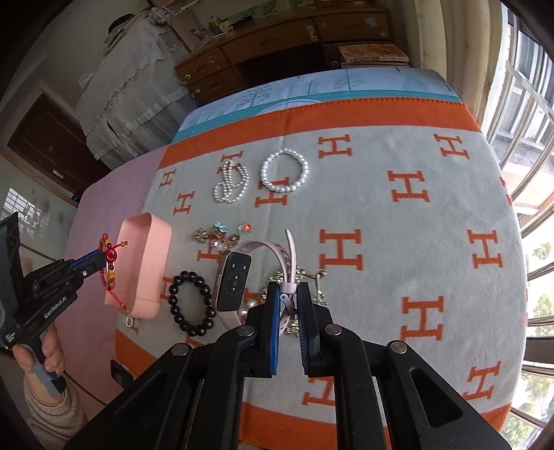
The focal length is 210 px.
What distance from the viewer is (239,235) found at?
0.271m

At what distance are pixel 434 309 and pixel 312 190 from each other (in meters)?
0.196

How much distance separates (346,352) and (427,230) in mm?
188

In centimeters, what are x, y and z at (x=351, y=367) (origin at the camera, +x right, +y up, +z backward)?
(2.1, -4.3, -5.8)

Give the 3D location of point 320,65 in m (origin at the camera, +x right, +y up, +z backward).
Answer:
(0.175, 0.901, -0.825)

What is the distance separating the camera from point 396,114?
0.255 m

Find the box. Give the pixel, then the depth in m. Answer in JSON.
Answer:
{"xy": [152, 263], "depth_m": 0.280}

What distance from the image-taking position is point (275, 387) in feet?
0.617

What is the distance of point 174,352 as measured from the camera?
0.062m

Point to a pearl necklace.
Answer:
(228, 183)

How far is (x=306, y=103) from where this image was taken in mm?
330

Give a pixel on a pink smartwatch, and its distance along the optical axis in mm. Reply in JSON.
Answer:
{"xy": [234, 277], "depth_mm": 138}

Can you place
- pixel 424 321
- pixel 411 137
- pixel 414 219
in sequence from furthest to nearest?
pixel 411 137, pixel 414 219, pixel 424 321

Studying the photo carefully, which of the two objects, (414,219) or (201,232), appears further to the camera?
(201,232)

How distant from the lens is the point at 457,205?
0.185m

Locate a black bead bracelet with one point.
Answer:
(190, 305)

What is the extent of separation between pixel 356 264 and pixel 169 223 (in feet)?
1.033

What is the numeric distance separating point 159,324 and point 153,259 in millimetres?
103

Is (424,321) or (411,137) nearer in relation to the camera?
(424,321)

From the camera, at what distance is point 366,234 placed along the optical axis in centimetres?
21.5

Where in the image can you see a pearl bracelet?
(285, 170)

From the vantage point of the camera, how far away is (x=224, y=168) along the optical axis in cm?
32.8
